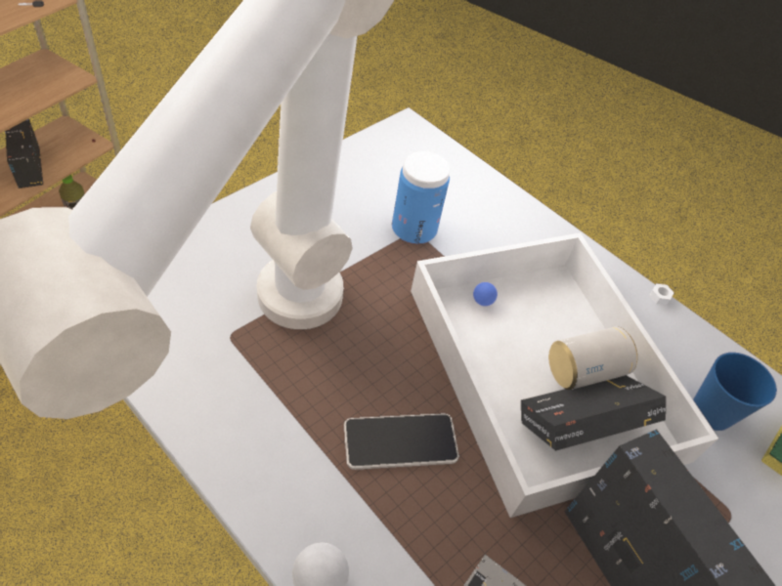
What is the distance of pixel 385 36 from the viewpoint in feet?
11.104

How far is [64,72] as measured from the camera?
1807mm

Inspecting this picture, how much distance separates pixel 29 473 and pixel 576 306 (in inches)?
59.40

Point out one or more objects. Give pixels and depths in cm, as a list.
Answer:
- can (592, 357): 96.3 cm
- nut (664, 296): 116.1 cm

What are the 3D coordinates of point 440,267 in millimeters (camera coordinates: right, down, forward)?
(80, -42, 1083)

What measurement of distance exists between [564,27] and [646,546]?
3.258 m

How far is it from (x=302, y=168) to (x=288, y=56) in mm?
249

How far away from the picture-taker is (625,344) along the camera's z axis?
980 mm

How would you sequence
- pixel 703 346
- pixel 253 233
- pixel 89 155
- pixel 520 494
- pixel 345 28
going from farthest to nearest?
pixel 89 155 > pixel 703 346 > pixel 253 233 > pixel 520 494 > pixel 345 28

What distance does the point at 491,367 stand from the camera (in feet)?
3.415

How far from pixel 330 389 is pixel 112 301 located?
1.879 feet

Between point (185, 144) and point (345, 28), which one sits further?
point (345, 28)

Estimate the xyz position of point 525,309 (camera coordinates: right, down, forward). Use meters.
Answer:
(0.225, 0.027, 1.124)

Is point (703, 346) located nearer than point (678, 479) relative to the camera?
No

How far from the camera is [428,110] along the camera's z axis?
9.940 ft

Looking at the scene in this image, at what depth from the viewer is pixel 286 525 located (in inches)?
33.65

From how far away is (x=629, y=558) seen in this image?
799mm

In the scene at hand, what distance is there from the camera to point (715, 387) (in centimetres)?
96.3
